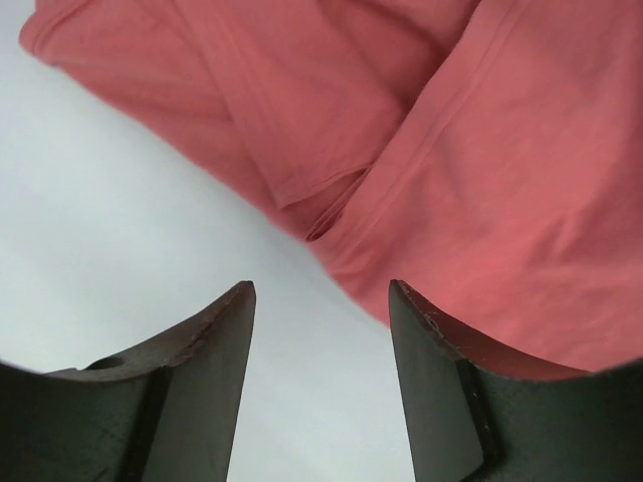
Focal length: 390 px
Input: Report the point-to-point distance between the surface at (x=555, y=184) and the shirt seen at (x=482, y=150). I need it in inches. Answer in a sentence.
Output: In the real scene, the surface at (x=555, y=184) and the shirt seen at (x=482, y=150) are separated by 1.6 in, point to point.
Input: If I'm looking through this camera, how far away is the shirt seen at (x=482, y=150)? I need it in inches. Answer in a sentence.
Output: The camera sees the shirt seen at (x=482, y=150) at a depth of 8.0 in.
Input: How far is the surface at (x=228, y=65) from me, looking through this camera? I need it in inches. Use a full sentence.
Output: The camera's distance to the surface at (x=228, y=65) comes out to 9.1 in.
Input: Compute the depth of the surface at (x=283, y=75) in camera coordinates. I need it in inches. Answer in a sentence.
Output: The surface at (x=283, y=75) has a depth from the camera of 8.8 in.
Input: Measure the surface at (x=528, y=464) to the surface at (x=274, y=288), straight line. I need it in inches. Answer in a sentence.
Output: The distance of the surface at (x=528, y=464) from the surface at (x=274, y=288) is about 8.6 in.
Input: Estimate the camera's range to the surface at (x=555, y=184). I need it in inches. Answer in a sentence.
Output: The estimated depth of the surface at (x=555, y=184) from the camera is 7.8 in.
